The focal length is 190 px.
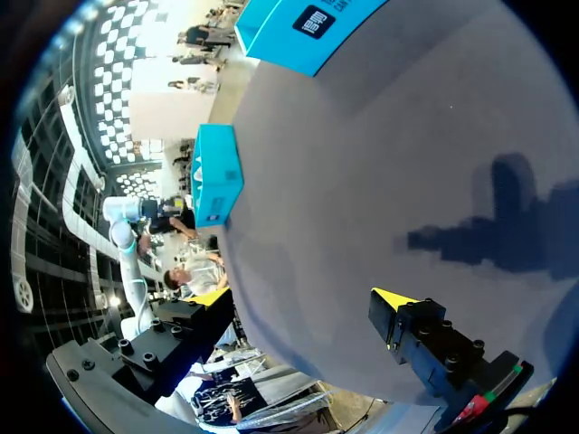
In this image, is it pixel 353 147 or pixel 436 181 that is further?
pixel 353 147

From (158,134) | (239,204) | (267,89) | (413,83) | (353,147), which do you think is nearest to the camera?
(413,83)

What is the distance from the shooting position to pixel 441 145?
15.6 cm

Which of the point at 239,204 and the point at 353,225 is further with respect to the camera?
the point at 239,204

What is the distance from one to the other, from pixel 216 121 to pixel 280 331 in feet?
16.180

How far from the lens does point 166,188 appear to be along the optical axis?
18.969ft

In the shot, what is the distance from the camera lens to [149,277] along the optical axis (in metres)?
5.504

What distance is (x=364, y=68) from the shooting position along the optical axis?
20.6 cm

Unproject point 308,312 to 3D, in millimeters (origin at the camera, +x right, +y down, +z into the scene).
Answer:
(15, 202, 392)

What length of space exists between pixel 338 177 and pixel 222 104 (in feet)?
15.573

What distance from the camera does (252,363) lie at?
3202 millimetres

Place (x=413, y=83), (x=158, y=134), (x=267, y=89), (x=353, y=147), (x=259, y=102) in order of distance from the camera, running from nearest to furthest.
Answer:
1. (x=413, y=83)
2. (x=353, y=147)
3. (x=267, y=89)
4. (x=259, y=102)
5. (x=158, y=134)

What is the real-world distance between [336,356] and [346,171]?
1.215ft

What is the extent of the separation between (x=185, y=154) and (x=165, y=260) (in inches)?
164.84

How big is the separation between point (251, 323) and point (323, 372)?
0.515 m

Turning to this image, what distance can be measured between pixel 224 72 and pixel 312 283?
18.489ft

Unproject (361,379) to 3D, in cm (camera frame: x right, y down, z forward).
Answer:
(12.0, 31.8, 27.3)

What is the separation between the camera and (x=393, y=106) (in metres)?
0.191

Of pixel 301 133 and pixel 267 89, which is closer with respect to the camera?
pixel 301 133

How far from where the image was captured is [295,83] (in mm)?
337

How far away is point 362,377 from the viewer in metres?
0.271

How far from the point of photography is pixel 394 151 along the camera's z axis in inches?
8.10

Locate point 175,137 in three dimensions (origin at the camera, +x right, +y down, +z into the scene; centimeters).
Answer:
(-401.3, -266.4, 459.0)
